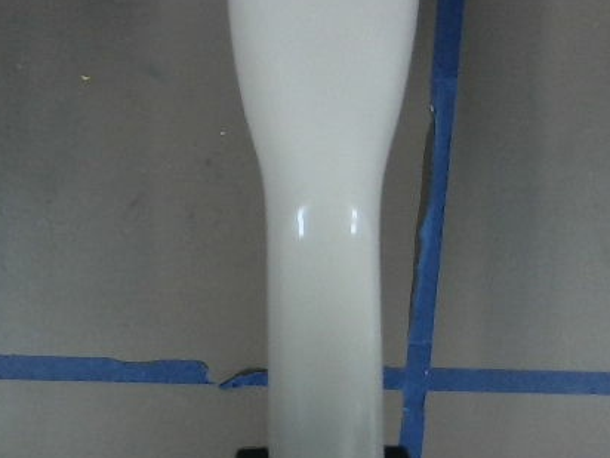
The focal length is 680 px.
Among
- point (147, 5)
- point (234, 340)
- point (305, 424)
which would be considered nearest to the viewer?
point (305, 424)

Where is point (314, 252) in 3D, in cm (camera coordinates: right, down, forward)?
(0.2, 0.5, 14.0)

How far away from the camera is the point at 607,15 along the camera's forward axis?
0.26m

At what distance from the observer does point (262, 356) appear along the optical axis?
0.27 meters

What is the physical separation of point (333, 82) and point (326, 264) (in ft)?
0.12

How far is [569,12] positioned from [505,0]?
0.03 meters

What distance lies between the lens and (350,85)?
0.463 ft

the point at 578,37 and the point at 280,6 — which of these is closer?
the point at 280,6

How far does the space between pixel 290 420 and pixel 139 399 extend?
145mm

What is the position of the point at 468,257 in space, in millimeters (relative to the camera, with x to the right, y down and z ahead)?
(63, 11, 269)

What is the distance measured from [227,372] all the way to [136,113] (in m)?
0.10

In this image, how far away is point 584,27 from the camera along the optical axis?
258mm

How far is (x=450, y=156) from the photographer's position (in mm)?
261

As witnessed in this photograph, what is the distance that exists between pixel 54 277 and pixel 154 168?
57 mm

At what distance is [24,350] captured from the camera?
0.26 m

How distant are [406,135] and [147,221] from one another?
0.336 ft

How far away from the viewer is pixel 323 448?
13.7cm

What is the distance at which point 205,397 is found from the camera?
26.9 centimetres

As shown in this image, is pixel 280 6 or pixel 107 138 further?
pixel 107 138

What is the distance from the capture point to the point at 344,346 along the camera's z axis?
13.9 centimetres

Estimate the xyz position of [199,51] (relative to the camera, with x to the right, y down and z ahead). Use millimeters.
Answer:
(-38, -64, 247)

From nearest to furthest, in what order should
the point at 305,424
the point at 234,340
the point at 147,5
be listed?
the point at 305,424, the point at 147,5, the point at 234,340

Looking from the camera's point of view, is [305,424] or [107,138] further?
[107,138]
